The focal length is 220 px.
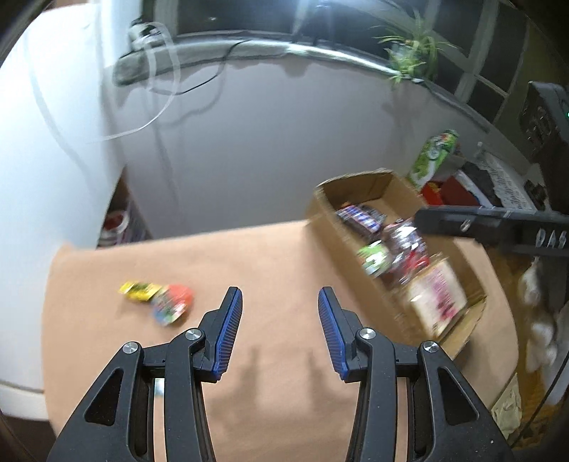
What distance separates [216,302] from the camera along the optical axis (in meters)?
0.223

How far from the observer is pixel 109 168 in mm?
425

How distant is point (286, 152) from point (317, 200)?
0.461 meters

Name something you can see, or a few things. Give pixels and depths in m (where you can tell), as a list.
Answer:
- yellow packet [139,289]: 0.202 m
- orange-red snack [174,300]: 0.199 m
- plant [413,60]
- bread pack [436,302]: 0.204 m
- green carton [434,156]: 0.690 m
- cardboard box [322,210]: 0.249 m

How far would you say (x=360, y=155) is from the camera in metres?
0.723

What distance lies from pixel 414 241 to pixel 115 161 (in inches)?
28.01

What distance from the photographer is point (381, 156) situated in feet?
2.440

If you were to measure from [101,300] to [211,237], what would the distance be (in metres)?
0.170

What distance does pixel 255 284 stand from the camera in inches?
9.53

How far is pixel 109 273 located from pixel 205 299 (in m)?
0.139

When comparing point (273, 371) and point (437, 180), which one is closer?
point (273, 371)

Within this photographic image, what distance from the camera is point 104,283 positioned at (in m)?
0.205

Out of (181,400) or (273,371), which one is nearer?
(181,400)

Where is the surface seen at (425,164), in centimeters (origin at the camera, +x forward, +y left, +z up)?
(74.5, -61.6, 30.5)

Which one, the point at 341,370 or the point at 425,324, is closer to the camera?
the point at 341,370

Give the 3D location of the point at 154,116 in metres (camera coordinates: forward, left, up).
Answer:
(0.442, 0.331, 0.316)

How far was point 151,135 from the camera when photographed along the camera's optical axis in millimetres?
484

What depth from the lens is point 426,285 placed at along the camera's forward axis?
21.1cm
